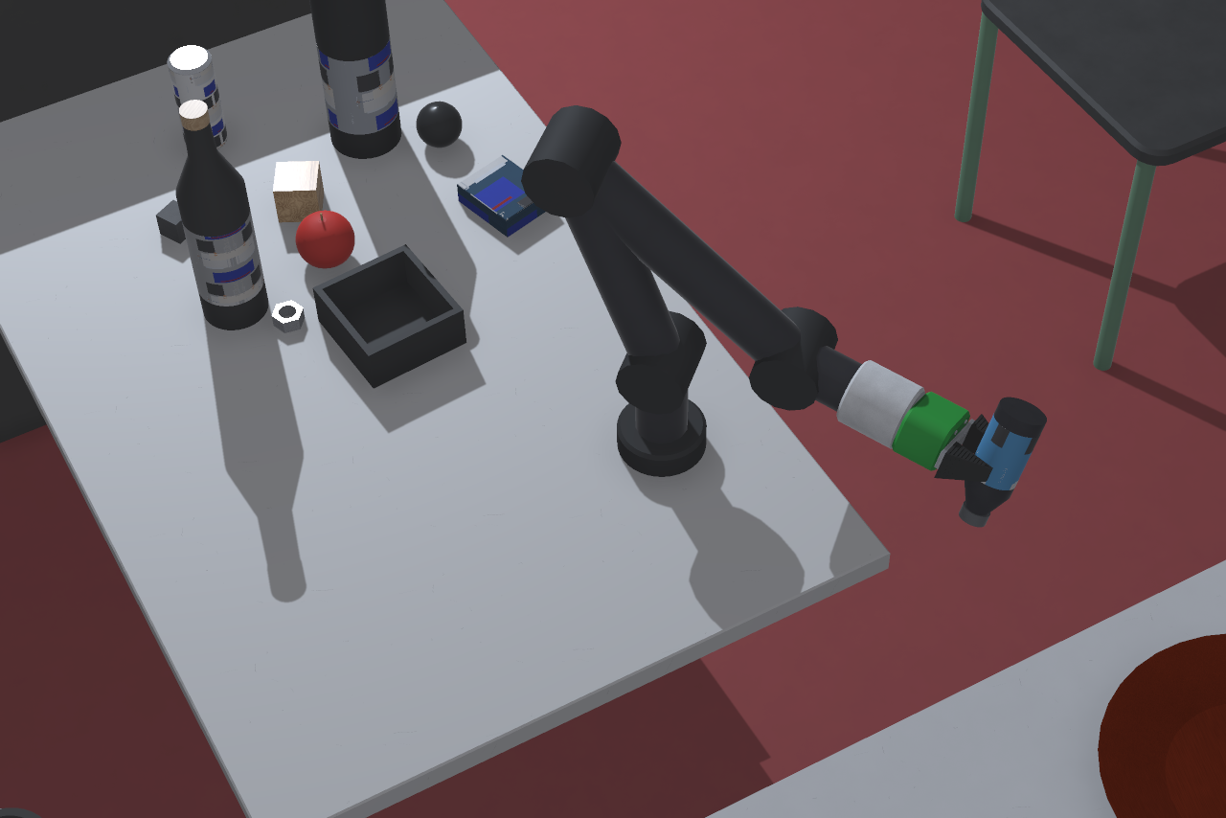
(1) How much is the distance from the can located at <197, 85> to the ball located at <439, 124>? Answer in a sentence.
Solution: The distance separating the can located at <197, 85> and the ball located at <439, 124> is roughly 1.0 feet.
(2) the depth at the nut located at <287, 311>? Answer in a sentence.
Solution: The z-distance from the camera to the nut located at <287, 311> is 8.3 feet.
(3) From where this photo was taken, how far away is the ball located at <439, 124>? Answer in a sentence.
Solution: The camera sees the ball located at <439, 124> at a depth of 8.7 feet.
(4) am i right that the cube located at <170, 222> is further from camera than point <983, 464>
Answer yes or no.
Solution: Yes
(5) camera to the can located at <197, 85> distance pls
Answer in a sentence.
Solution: In this image, the depth of the can located at <197, 85> is roughly 8.6 feet.
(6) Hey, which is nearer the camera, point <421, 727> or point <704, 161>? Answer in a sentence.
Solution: Of point <421, 727> and point <704, 161>, the camera is closer to point <421, 727>.
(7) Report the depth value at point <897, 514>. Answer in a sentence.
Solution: Point <897, 514> lies at roughly 10.6 feet from the camera.
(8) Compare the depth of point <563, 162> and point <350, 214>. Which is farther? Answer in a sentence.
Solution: Of point <563, 162> and point <350, 214>, the more distant from the viewpoint is point <350, 214>.
